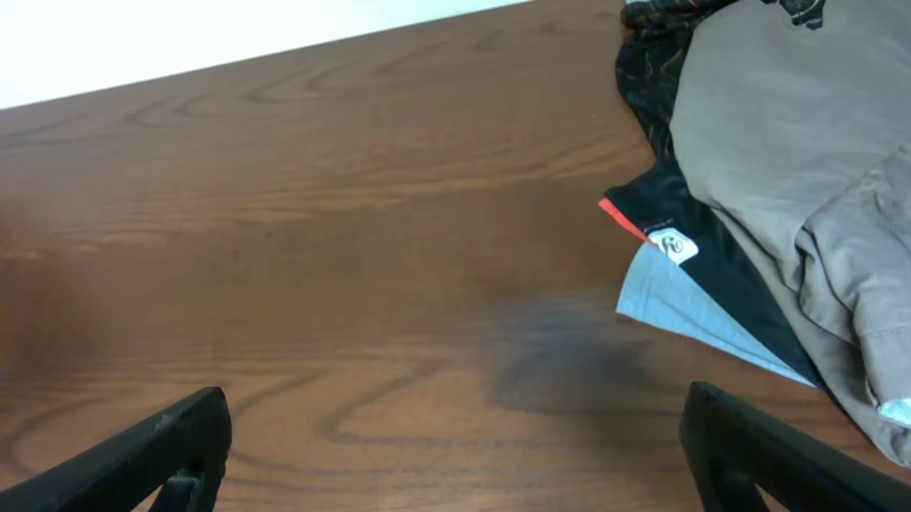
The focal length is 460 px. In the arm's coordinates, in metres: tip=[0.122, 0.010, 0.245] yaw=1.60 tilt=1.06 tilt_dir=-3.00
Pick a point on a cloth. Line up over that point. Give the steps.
Cloth: at (659, 283)
Going straight down, the gripper lands: below the picture
Offset right in the picture: about 0.119 m
Offset up in the picture: about 0.171 m
Picture right, in the arm's axes = (cos(yaw), sin(yaw)) = (cos(1.60), sin(1.60)) = (-0.029, 1.000)
Picture up, in the arm's axes = (-sin(yaw), cos(yaw)) = (-1.000, -0.029)
Move = offset right * picture right + offset up * picture up = 0.119 * (-0.029, 1.000) + 0.171 * (-1.000, -0.029) = (-0.174, 0.114) m
New position = tip + move = (0.122, 0.010) + (-0.174, 0.114) = (-0.052, 0.124) m
Length of the move = sqrt((-0.174)^2 + 0.114^2) = 0.208 m
Already lined up (within 0.02 m)? 0.208 >= 0.02, so no
